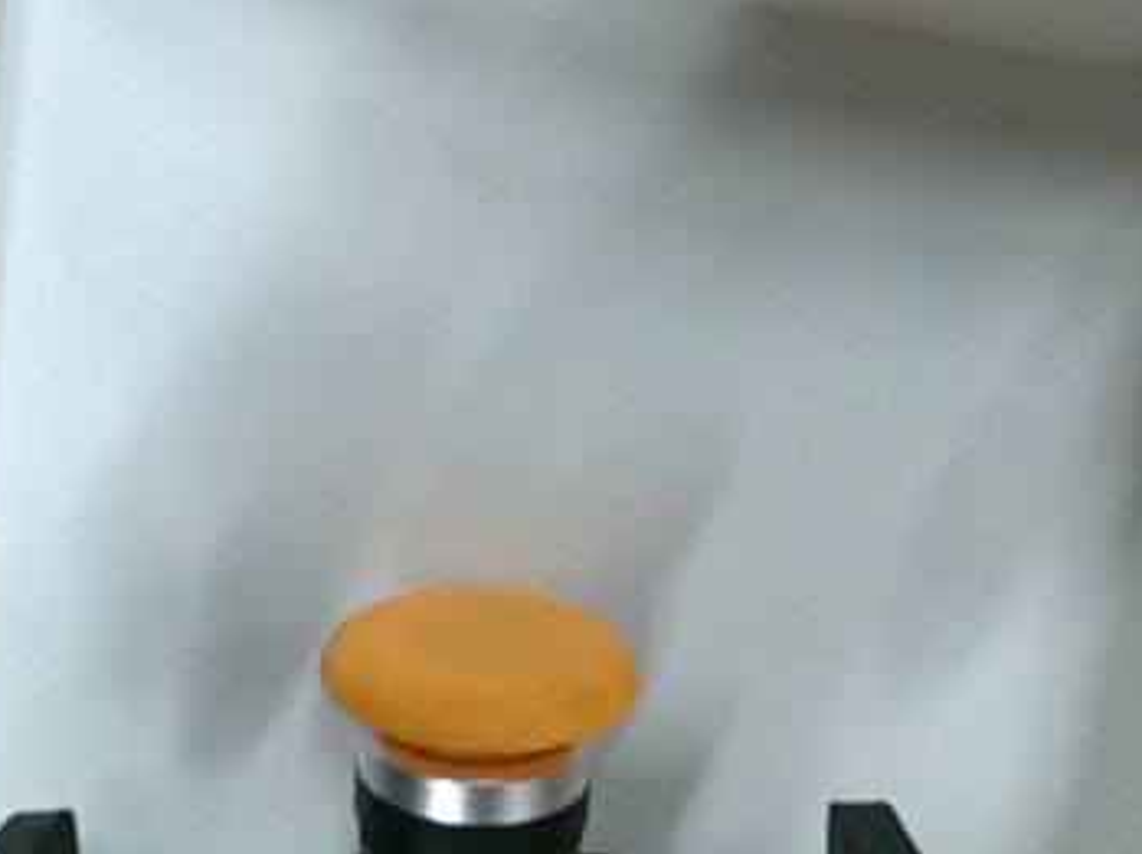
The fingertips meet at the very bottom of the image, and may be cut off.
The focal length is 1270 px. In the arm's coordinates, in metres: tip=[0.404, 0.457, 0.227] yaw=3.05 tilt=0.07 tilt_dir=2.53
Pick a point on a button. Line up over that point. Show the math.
Button: at (472, 803)
Where the gripper would land: (454, 825)
Gap right in the image ≈ 0.002 m
Gap up in the image ≈ 0.012 m
Image right, in the arm's axes = (cos(yaw), sin(yaw)) = (cos(3.05), sin(3.05)) = (-0.996, 0.091)
Image up, in the arm's axes = (-sin(yaw), cos(yaw)) = (-0.091, -0.996)
Move = gap right × image right + gap up × image up = 0.002 × (-0.996, 0.091) + 0.012 × (-0.091, -0.996) = (-0.003, -0.012) m
New position = tip + move = (0.404, 0.457) + (-0.003, -0.012) = (0.401, 0.445) m
Distance to move = √((-0.003)² + (-0.012)²) = 0.012 m
Lined up before moving (within 0.02 m)? 0.012 < 0.02, so yes
